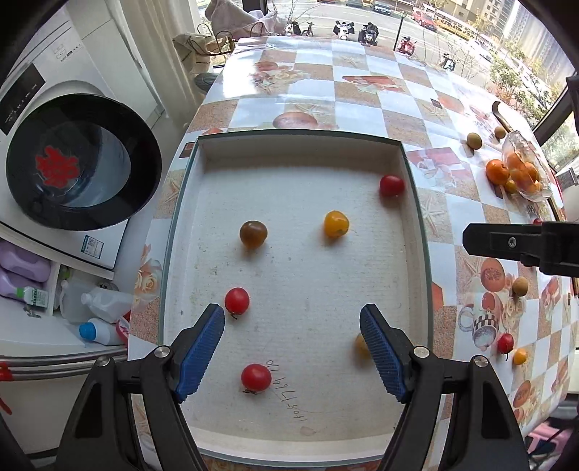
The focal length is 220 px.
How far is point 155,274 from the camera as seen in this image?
0.191 metres

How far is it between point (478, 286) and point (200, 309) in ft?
0.929

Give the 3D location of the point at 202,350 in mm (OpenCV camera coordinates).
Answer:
(-38, 44, 83)

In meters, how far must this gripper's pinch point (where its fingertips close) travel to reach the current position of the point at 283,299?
0.048

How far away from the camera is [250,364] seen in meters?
0.152

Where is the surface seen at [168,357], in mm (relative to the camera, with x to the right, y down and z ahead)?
(-47, 41, 67)

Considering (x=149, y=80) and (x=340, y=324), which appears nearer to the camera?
(x=340, y=324)

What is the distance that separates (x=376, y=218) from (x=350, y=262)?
0.166ft

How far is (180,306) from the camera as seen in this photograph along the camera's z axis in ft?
0.580

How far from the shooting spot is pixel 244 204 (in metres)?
0.204

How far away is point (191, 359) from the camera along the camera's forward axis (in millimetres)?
72

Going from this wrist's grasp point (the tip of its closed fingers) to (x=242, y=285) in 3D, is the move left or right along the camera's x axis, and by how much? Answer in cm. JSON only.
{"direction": "left", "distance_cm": 4.1}

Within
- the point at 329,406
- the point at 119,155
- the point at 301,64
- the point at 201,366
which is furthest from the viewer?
the point at 119,155

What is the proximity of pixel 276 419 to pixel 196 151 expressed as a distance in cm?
25.7

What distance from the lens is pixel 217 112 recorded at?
252mm

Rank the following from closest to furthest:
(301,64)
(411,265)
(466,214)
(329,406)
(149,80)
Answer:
(329,406) → (411,265) → (466,214) → (301,64) → (149,80)

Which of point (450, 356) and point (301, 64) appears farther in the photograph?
point (301, 64)

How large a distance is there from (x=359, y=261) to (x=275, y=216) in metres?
0.084

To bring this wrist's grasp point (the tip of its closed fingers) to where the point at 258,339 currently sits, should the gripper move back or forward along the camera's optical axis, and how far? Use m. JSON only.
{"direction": "forward", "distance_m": 0.038}

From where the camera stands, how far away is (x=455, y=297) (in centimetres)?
17.6

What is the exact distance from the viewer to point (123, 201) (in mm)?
520

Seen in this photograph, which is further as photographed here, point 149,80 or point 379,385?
point 149,80

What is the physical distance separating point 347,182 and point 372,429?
23.9cm

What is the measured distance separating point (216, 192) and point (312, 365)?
0.182m

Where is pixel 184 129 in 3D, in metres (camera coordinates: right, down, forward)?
(-0.576, -0.637, 0.980)

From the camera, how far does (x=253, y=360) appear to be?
0.163 metres

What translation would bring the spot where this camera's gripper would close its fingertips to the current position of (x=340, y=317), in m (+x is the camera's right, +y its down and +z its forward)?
(0.040, 0.022, 0.042)
